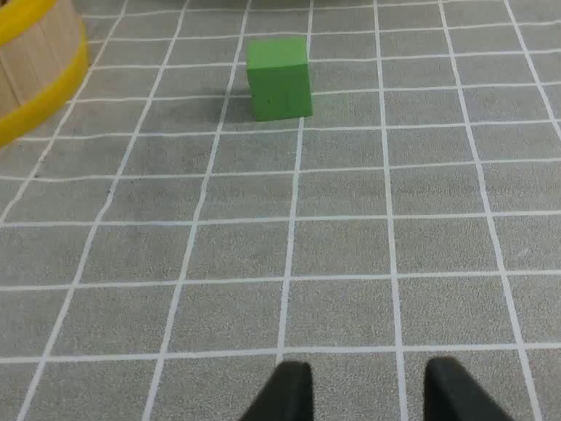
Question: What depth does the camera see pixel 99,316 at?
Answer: 11.6 in.

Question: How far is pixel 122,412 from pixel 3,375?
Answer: 2.2 in.

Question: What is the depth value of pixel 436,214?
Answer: 12.7 in.

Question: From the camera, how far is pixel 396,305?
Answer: 11.0 in.

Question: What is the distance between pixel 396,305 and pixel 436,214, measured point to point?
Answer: 2.5 in.

